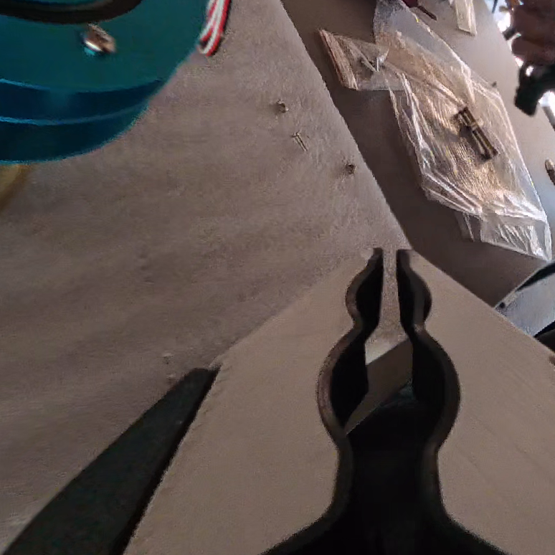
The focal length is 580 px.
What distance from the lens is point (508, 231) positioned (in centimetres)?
41.1

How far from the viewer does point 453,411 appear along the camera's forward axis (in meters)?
0.086

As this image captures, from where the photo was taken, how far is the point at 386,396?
0.258 meters

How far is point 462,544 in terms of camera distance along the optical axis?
0.211 feet

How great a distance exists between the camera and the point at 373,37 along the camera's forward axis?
0.404 m

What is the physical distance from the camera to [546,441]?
73mm

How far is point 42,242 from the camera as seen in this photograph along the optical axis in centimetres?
19.3

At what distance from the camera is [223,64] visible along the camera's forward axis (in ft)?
0.926
